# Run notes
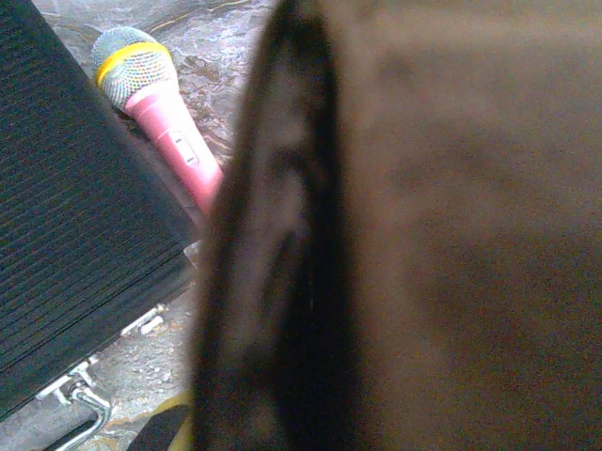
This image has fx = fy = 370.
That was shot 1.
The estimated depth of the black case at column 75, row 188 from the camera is 0.19 m.
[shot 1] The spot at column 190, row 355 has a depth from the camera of 0.25 m.
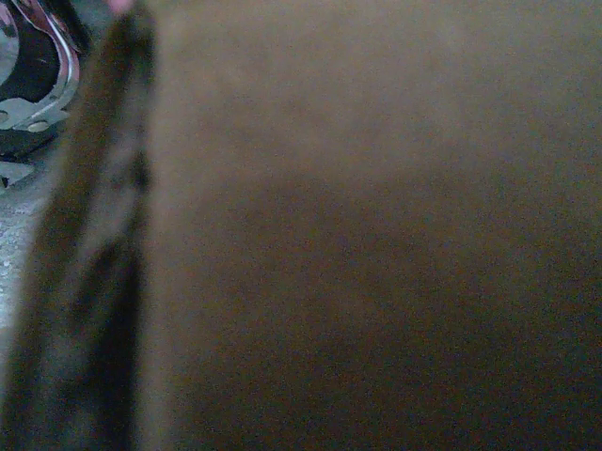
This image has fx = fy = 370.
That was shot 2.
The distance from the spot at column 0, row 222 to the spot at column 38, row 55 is 0.09 m.
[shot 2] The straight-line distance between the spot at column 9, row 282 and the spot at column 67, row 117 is 0.08 m.
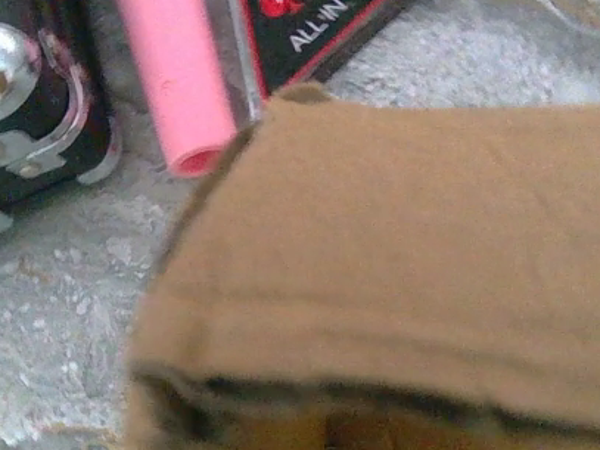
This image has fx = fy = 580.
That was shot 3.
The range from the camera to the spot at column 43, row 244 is 0.18 m.
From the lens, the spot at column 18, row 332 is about 0.18 m away.
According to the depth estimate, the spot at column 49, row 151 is 0.15 m from the camera.
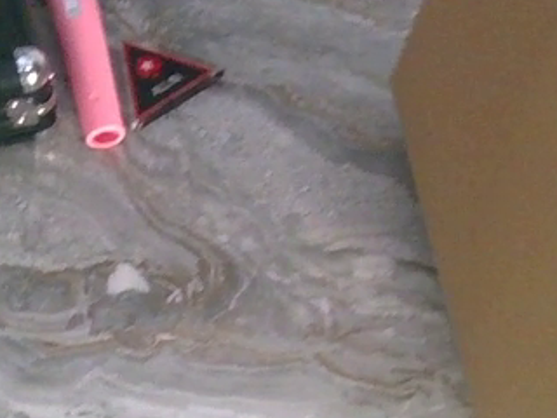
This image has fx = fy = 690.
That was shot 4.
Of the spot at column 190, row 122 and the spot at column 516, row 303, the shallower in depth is the spot at column 516, row 303.
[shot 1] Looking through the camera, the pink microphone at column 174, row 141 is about 0.24 m away.
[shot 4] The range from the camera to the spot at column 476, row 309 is 0.31 m.
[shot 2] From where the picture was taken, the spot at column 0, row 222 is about 0.14 m away.
